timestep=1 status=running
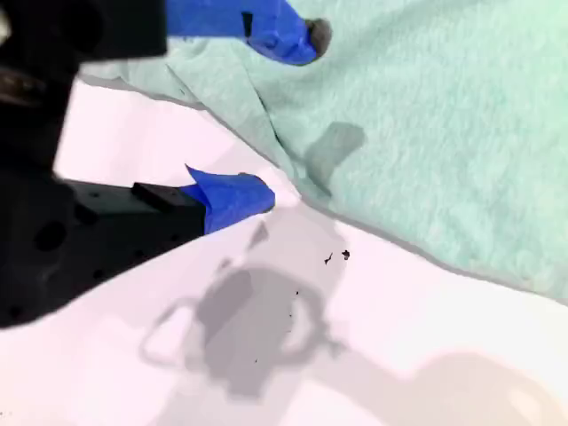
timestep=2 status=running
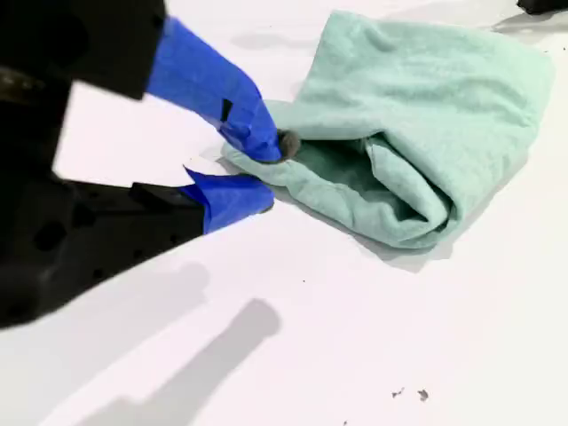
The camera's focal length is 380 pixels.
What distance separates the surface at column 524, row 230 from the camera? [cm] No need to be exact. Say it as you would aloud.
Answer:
eighteen centimetres
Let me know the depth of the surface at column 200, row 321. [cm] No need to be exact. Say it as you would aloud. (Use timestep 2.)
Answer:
sixteen centimetres
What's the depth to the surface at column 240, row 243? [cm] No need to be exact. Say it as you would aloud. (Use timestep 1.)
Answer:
sixteen centimetres
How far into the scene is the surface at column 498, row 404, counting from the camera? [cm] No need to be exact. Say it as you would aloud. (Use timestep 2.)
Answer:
twelve centimetres
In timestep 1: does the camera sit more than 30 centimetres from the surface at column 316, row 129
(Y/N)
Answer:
N
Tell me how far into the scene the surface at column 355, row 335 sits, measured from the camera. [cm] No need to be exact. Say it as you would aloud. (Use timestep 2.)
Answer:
fifteen centimetres
